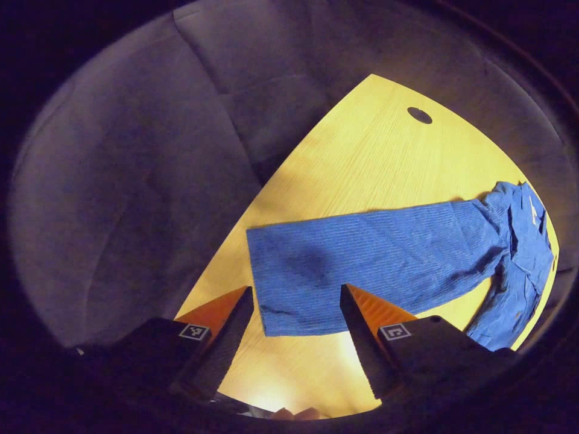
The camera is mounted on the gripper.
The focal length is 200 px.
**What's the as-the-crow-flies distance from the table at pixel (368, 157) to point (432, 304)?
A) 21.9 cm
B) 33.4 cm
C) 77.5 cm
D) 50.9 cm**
A)

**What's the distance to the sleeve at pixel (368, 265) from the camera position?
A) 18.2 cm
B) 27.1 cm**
A)

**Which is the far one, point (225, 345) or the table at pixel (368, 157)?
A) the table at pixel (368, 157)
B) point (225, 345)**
A)

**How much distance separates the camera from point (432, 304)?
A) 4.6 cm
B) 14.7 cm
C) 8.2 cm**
B)

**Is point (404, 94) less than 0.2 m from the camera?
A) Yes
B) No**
B)

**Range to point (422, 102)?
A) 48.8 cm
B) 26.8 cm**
B)

